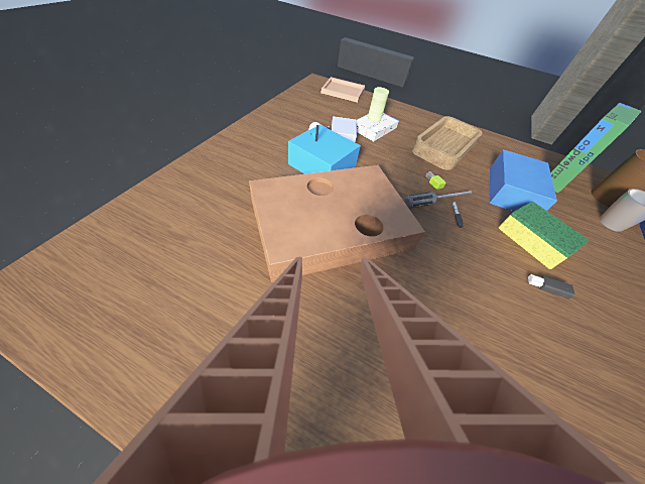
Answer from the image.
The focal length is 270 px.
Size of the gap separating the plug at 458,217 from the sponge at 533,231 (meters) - 0.063 meters
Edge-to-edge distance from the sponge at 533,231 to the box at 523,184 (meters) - 0.011 meters
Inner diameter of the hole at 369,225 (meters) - 0.039 meters
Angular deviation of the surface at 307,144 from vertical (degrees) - 89°
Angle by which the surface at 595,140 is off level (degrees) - 90°
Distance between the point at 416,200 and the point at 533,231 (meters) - 0.172 meters
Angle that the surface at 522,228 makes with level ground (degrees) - 88°
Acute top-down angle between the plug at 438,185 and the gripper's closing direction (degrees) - 62°
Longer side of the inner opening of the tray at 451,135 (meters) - 0.144 meters
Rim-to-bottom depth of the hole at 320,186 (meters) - 0.008 meters
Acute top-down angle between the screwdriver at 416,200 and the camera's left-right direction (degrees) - 17°
